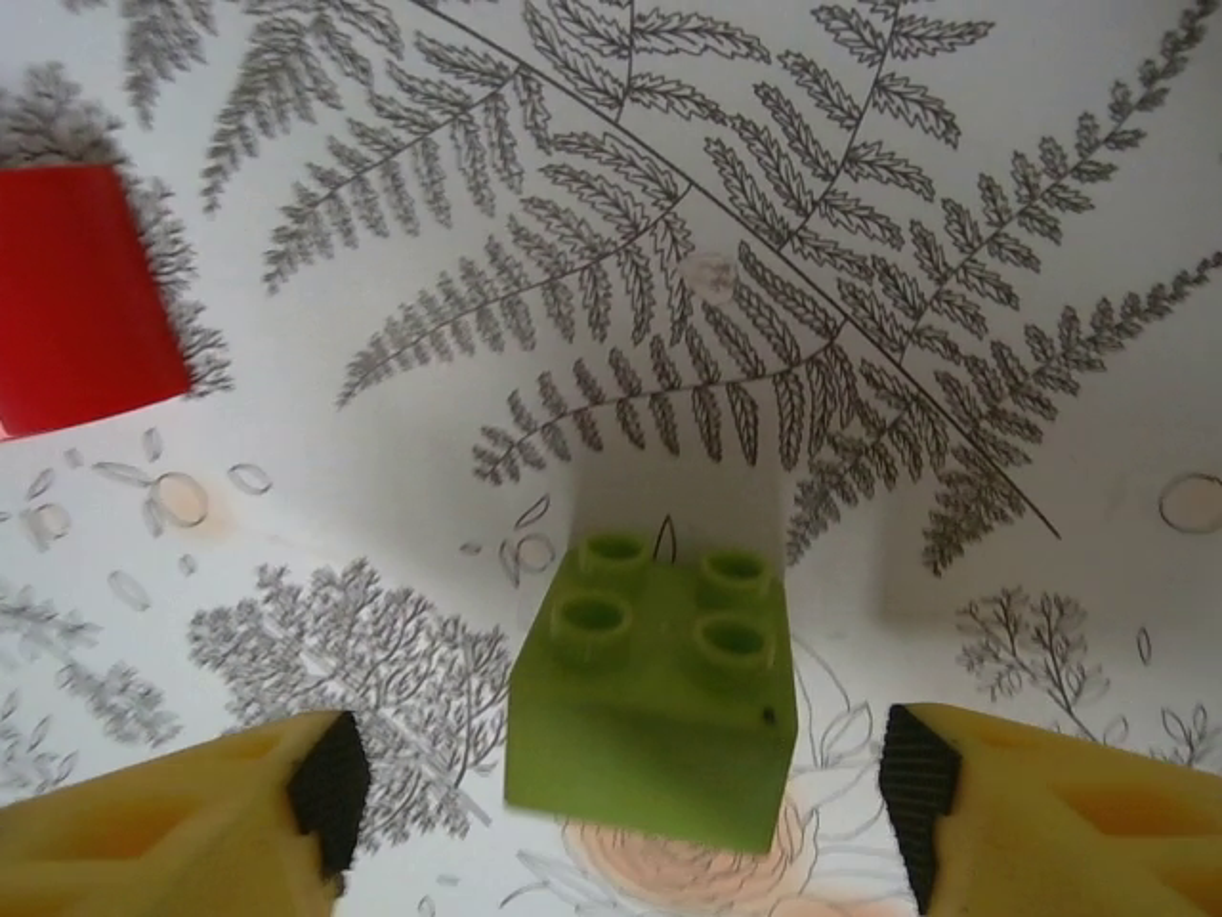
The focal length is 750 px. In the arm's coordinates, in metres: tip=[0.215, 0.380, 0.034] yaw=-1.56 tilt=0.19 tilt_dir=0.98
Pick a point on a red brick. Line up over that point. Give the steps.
Red brick: at (77, 295)
Spot straight below the gripper: (626, 742)
Offset right in the picture ≈ -0.072 m
Offset up in the picture ≈ 0.055 m
Picture right, in the arm's axes = (cos(yaw), sin(yaw)) = (cos(-1.56), sin(-1.56)) = (0.011, -1.000)
Picture up, in the arm's axes = (-sin(yaw), cos(yaw)) = (1.000, 0.011)
Move = offset right × picture right + offset up × picture up = -0.072 × (0.011, -1.000) + 0.055 × (1.000, 0.011) = (0.054, 0.073) m
Goal = tip + move = (0.215, 0.380) + (0.054, 0.073) = (0.269, 0.453) m
Length of the move = √(0.054² + 0.073²) = 0.091 m
Lined up to begin with (within 0.02 m)? 0.091 ≥ 0.02, so no
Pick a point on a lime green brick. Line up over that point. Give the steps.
Lime green brick: at (653, 713)
Spot straight below the gripper: (626, 742)
Offset right in the picture ≈ 0.005 m
Offset up in the picture ≈ 0.013 m
Picture right, in the arm's axes = (cos(yaw), sin(yaw)) = (cos(-1.56), sin(-1.56)) = (0.011, -1.000)
Picture up, in the arm's axes = (-sin(yaw), cos(yaw)) = (1.000, 0.011)
Move = offset right × picture right + offset up × picture up = 0.005 × (0.011, -1.000) + 0.013 × (1.000, 0.011) = (0.013, -0.005) m
Goal = tip + move = (0.215, 0.380) + (0.013, -0.005) = (0.228, 0.375) m
Length of the move = √(0.013² + (-0.005)²) = 0.014 m
Lined up to begin with (within 0.02 m)? 0.014 < 0.02, so yes
